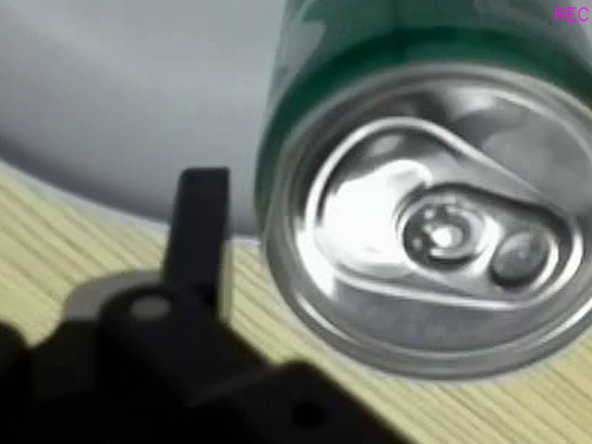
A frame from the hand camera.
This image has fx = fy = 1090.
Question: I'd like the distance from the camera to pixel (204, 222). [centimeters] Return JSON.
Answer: {"answer_cm": 14.0}

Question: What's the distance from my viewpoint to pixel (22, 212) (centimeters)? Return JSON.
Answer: {"answer_cm": 29.3}

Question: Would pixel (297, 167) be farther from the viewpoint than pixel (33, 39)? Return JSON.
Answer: {"answer": false}

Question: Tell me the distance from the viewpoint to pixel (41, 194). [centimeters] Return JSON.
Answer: {"answer_cm": 29.0}

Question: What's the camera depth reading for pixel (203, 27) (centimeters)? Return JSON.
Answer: {"answer_cm": 25.2}

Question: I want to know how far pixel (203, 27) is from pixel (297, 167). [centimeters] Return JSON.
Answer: {"answer_cm": 11.3}

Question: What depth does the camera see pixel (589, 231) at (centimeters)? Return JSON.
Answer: {"answer_cm": 14.5}

